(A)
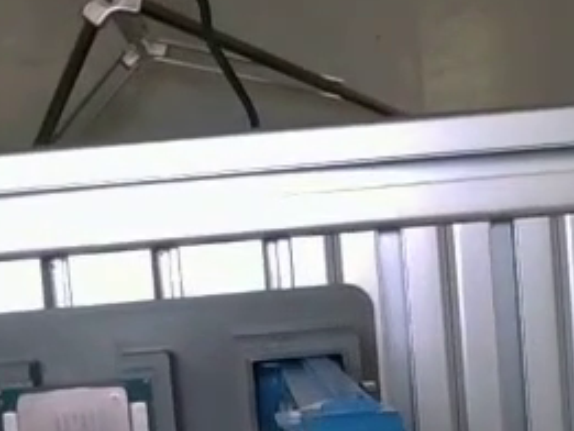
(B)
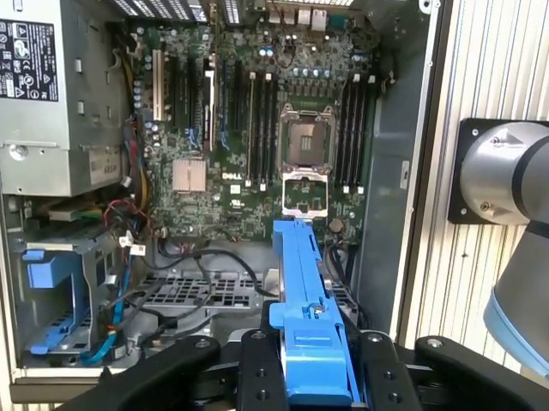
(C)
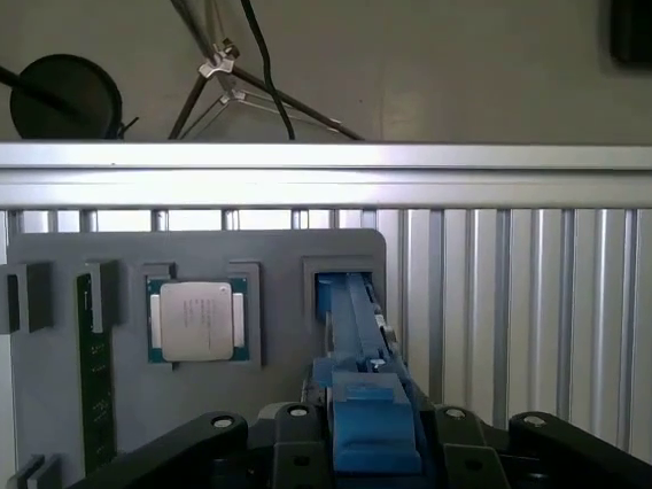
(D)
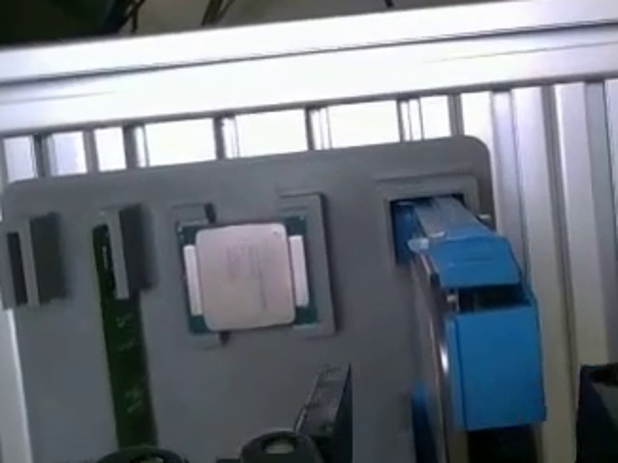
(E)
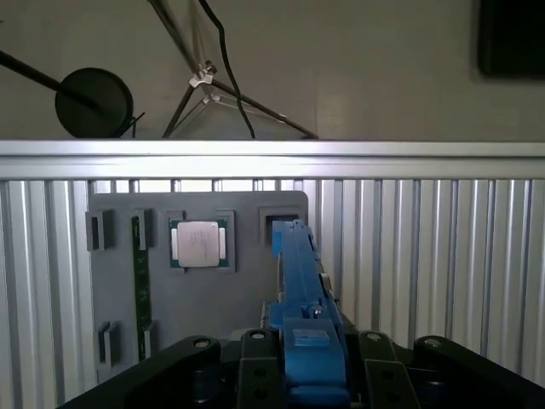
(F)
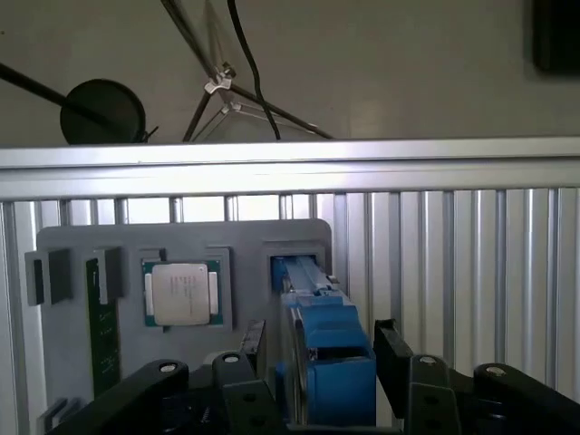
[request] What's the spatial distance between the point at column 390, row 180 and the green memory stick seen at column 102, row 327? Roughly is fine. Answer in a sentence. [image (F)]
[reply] The estimated distance from the green memory stick seen at column 102, row 327 to the point at column 390, row 180 is 22 cm.
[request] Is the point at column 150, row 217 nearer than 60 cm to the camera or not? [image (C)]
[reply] yes
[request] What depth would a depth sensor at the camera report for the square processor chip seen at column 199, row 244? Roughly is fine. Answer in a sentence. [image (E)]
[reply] The estimated depth of the square processor chip seen at column 199, row 244 from the camera is 31 cm.
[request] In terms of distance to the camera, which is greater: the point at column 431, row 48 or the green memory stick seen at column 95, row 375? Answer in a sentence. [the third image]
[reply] Measured from the camera, the farther of the point at column 431, row 48 and the green memory stick seen at column 95, row 375 is the point at column 431, row 48.
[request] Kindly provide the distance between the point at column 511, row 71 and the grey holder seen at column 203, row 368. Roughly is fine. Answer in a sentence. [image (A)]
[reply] A straight line from the point at column 511, row 71 to the grey holder seen at column 203, row 368 would be 92 cm long.
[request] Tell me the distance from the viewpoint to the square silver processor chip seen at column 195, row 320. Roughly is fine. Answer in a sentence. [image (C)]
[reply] From where the picture was taken, the square silver processor chip seen at column 195, row 320 is about 24 cm away.
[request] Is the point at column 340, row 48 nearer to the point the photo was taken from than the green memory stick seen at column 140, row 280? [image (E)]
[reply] no
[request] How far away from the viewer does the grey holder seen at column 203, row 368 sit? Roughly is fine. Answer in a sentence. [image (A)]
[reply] The grey holder seen at column 203, row 368 sits 30 cm from the camera.
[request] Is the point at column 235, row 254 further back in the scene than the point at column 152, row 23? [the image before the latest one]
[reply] no
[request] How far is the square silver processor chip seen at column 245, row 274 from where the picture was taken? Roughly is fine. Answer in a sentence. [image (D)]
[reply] Measured from the camera, the square silver processor chip seen at column 245, row 274 is 31 cm away.
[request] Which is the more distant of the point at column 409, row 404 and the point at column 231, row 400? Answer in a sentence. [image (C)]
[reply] When the point at column 409, row 404 and the point at column 231, row 400 are compared by camera distance, the farther is the point at column 231, row 400.
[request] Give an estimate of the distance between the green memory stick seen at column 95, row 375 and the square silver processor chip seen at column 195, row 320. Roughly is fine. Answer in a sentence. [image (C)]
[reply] Between the green memory stick seen at column 95, row 375 and the square silver processor chip seen at column 195, row 320, the distance is 6 cm.
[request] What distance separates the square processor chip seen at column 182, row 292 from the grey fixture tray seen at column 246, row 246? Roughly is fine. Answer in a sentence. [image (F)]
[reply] The distance separating the square processor chip seen at column 182, row 292 and the grey fixture tray seen at column 246, row 246 is roughly 5 cm.
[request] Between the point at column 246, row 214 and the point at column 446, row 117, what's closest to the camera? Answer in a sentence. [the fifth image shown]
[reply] Measured from the camera, the closer of the point at column 246, row 214 and the point at column 446, row 117 is the point at column 246, row 214.
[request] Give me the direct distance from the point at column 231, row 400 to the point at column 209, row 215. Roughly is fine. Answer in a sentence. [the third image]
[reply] The real-world distance between the point at column 231, row 400 and the point at column 209, row 215 is approximately 10 cm.
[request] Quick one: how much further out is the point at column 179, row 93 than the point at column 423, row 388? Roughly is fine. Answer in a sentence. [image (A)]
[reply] Taking the point at column 423, row 388 as the reference, the point at column 179, row 93 is farther away by 77 cm.
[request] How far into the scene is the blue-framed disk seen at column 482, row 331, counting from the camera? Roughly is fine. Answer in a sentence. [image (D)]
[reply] The camera is separated from the blue-framed disk seen at column 482, row 331 by 16 cm.
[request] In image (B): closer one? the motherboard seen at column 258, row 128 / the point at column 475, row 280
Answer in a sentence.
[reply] Between the motherboard seen at column 258, row 128 and the point at column 475, row 280, the one closer to the camera is the motherboard seen at column 258, row 128.
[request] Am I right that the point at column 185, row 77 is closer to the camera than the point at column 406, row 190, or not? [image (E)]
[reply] no
